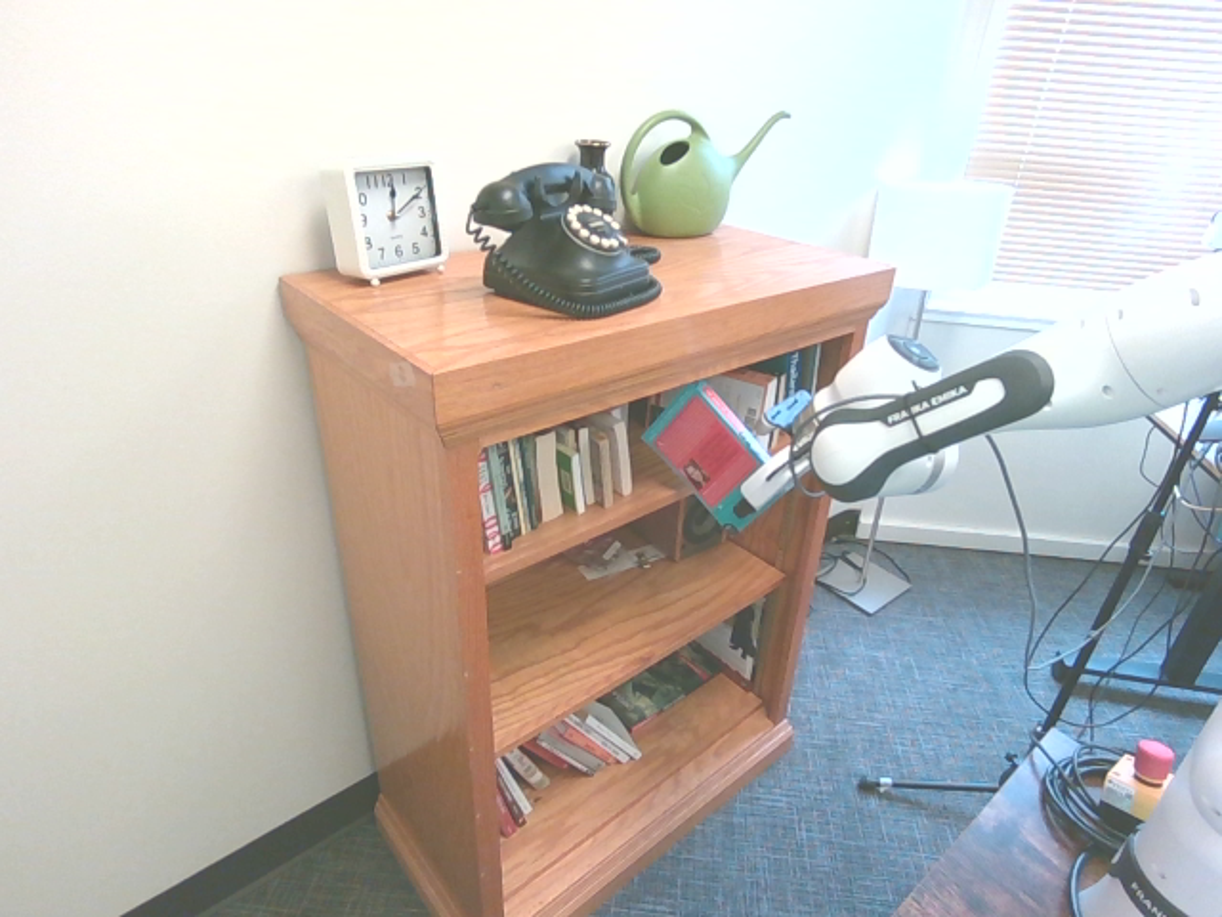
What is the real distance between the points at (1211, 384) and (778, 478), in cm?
42.6
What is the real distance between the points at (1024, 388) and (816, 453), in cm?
21.2
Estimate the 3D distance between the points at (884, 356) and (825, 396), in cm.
9.4
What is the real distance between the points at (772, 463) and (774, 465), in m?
0.003
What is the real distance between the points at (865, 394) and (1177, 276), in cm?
31.1
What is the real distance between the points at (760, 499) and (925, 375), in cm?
23.8
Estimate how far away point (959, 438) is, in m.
0.71
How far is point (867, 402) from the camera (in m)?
0.87
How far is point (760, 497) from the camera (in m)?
0.94
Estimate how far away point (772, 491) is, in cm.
93.3
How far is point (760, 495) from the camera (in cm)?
94.4
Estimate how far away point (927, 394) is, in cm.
73.1
